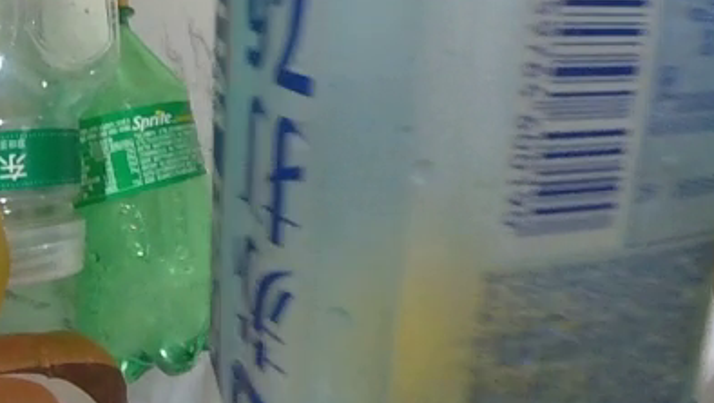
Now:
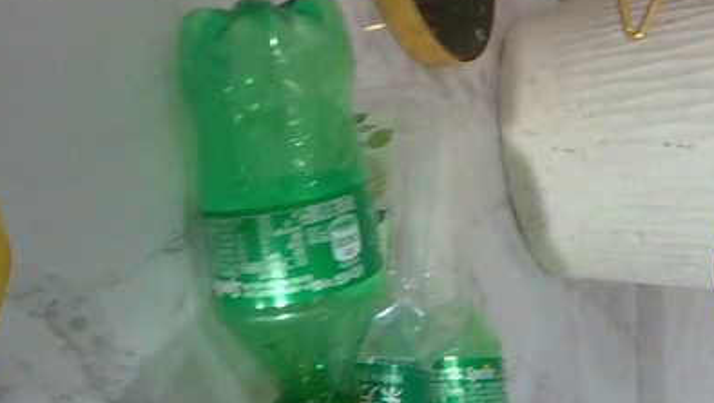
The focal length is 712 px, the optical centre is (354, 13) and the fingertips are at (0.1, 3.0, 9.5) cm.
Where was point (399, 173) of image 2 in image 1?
out of view
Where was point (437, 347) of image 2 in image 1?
[77, 100]
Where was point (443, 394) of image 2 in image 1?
[106, 151]
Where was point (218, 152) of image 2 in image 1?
out of view
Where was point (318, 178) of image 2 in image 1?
out of view
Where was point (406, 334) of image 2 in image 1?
[35, 92]
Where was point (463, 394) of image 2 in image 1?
[131, 146]
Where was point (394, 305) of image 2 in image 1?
out of view
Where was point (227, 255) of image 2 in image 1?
out of view
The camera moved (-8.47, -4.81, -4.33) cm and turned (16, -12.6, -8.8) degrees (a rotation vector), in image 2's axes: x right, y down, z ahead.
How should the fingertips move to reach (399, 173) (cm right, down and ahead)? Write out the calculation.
In image 1: out of view, so can't triangulate
Depth by eye ≈ 29.2 cm
Right of the camera = (x − centre x) × depth ÷ focal length = (399 − 354) × 29.2 ÷ 712 = 1.8 cm
Down from the camera = (y − centre y) × depth ÷ focal length = (173 − 13) × 29.2 ÷ 712 = 6.6 cm
From the fingertips = (right, down, depth) − fingertips = (1.8, 6.6, 29.2) − (0.1, 3.0, 9.5) = (1.7, 3.6, 19.7) cm
Is that point where the fingertips would close? no
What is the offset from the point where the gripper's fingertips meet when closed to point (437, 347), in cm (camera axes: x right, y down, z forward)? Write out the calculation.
In image 1: (77, 100)
Lens distortion: small
Without the rotation = (77, 100) rotated by (-16, 12.6, 8.8) degrees = (209, 269)
Shift in x = 209 − 437 = -228 px
Pixels from centre = 209 − 354 = -145 px
Depth = (focal length × move right − pixels from centre × move ahead) ÷ shift = (712 × (-8.47) − (-145) × (-4.33)) ÷ (-228) = (-6030.64 − 627.85) ÷ (-228) = -6658.49 ÷ (-228) = 29.2 cm
Right of the camera = (x − centre x) × depth ÷ focal length = (437 − 354) × 29.2 ÷ 712 = 3.4 cm
Down from the camera = (y − centre y) × depth ÷ focal length = (347 − 13) × 29.2 ÷ 712 = 13.7 cm
From the fingertips = (right, down, depth) − fingertips = (3.4, 13.7, 29.2) − (0.1, 3.0, 9.5) = (3.3, 10.7, 19.7) cm
Is that point where the fingertips would close? no
